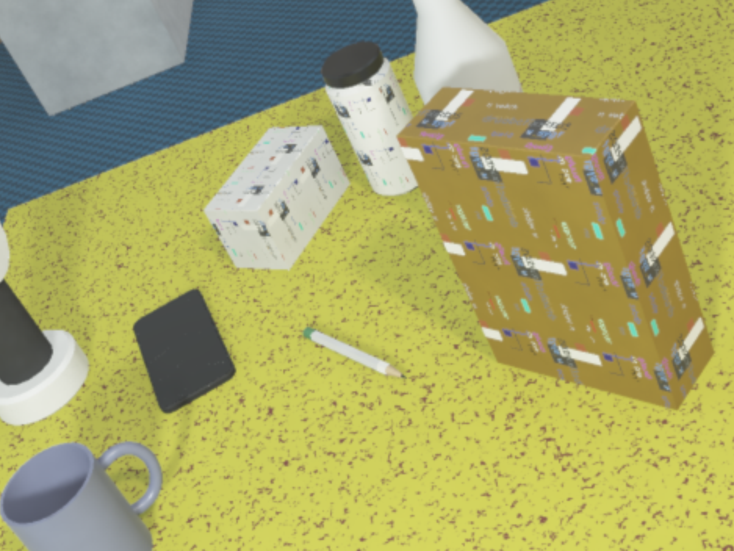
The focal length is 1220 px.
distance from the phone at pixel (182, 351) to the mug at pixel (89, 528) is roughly 0.254 m
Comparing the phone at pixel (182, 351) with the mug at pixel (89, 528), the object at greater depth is the phone.
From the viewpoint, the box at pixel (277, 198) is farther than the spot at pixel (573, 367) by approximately 0.248 m.
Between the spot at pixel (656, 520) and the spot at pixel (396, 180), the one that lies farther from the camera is the spot at pixel (396, 180).
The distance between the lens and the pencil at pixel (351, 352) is 1.014 m.
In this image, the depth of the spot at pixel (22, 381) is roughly 1.118 m.
